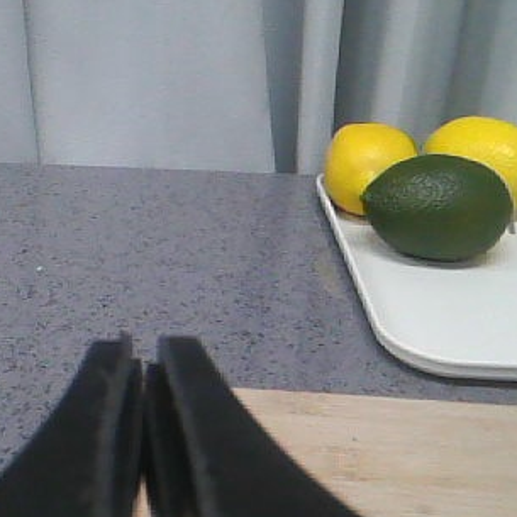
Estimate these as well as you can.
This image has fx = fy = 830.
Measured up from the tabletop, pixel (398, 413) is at 1.6 centimeters.
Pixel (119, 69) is 7.9 centimeters above the tabletop.
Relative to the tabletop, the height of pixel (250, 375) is 0.0 centimeters.
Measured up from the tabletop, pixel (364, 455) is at 1.6 centimeters.
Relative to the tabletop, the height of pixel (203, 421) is 17.2 centimeters.
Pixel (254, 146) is 2.1 centimeters above the tabletop.
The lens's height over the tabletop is 23.1 centimeters.
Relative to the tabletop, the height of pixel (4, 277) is 0.0 centimeters.
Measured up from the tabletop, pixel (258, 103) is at 5.6 centimeters.
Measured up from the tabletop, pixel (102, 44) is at 9.8 centimeters.
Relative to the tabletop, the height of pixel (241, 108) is 5.2 centimeters.
